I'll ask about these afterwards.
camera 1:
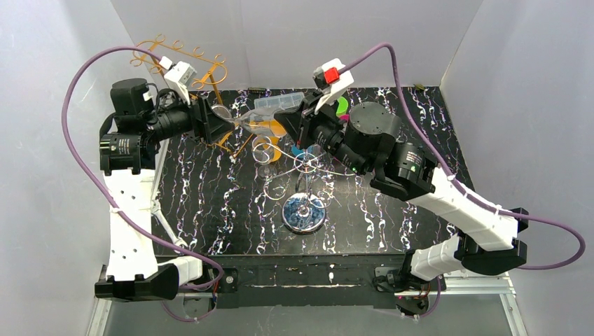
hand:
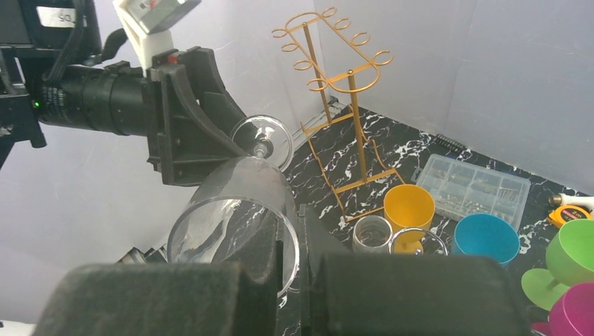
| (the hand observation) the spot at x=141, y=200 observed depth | 72 centimetres. |
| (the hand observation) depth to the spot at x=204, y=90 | 30 centimetres. |
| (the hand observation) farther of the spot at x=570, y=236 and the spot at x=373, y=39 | The spot at x=373, y=39. |
